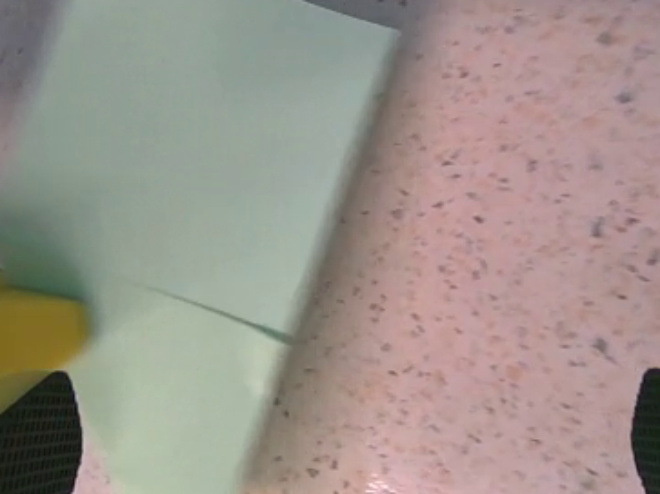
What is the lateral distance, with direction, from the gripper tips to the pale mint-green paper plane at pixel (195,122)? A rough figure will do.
Just about 5 centimetres left.
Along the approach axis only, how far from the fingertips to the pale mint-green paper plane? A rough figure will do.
About 12 centimetres.
